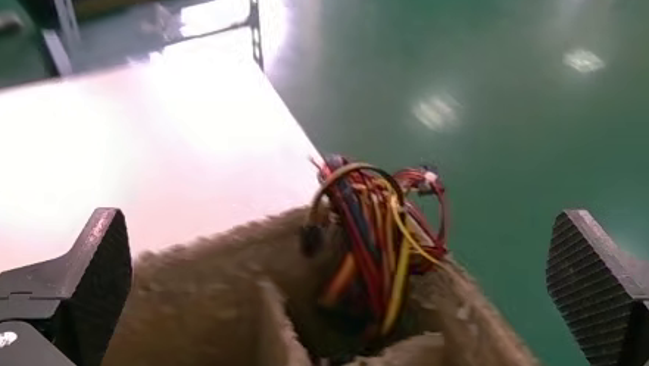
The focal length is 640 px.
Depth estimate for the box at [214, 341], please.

0.41 m

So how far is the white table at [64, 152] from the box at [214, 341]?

0.56 m

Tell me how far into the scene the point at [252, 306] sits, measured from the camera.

0.41 m

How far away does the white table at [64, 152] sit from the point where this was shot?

0.87 m

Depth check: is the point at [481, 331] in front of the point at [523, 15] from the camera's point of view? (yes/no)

yes

